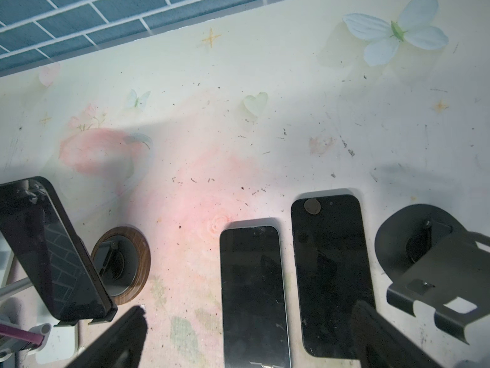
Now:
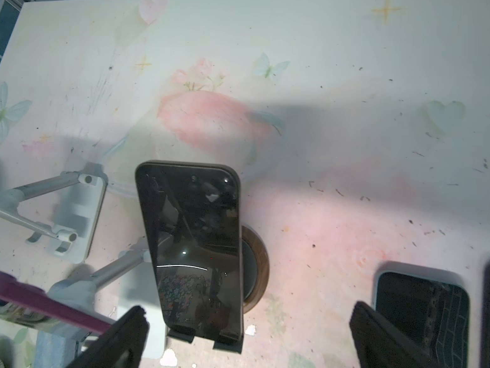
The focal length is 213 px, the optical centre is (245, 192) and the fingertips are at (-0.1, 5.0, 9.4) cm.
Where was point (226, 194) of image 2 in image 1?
[40, 195]
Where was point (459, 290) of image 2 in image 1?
[271, 228]
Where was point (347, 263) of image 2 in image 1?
[204, 233]
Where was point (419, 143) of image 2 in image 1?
[242, 129]
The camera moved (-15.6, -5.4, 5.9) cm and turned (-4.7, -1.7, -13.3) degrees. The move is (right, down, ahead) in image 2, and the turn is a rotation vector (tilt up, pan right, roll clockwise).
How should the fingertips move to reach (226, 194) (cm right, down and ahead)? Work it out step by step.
Same point in image 1: (40, 195)
Lens distortion: small
With the camera's turn undone = (40, 195) rotated by (4.7, 1.7, 13.3) degrees = (56, 132)
Disparity in x = 56 - 226 = -170 px
Pixels from centre = 56 - 245 = -189 px
Depth = (focal length × move right - pixels from centre × move ahead) / disparity = (213 × (-15.6) - (-189) × 5.9) / (-170) = (-3322.8 - (-1115.1)) / (-170) = -2207.7 / (-170) = 13.0 cm
Right of the camera = (x - centre x) × depth / focal length = (226 - 245) × 13.0 / 213 = -1.2 cm
Down from the camera = (y - centre y) × depth / focal length = (194 - 192) × 13.0 / 213 = 0.1 cm
Offset = (right, down, depth) - fingertips = (-1.2, 0.1, 13.0) - (-0.1, 5.0, 9.4) = (-1.1, -4.9, 3.6) cm
Between the fingers? no
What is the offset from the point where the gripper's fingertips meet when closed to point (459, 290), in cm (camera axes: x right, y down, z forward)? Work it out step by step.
Same point in image 1: (271, 228)
Lens distortion: small
With the camera's turn undone = (271, 228) rotated by (4.7, 1.7, 13.3) degrees = (270, 216)
Disparity in x = 270 - 459 = -189 px
Pixels from centre = 270 - 245 = 25 px
Depth = (focal length × move right - pixels from centre × move ahead) / disparity = (213 × (-15.6) - 25 × 5.9) / (-189) = (-3322.8 - 147.5) / (-189) = -3470.3 / (-189) = 18.4 cm
Right of the camera ≈ 18.6 cm
Down from the camera ≈ 7.8 cm
Offset = (right, down, depth) - fingertips = (18.6, 7.8, 18.4) - (-0.1, 5.0, 9.4) = (18.7, 2.8, 9.0) cm
Between the fingers? no
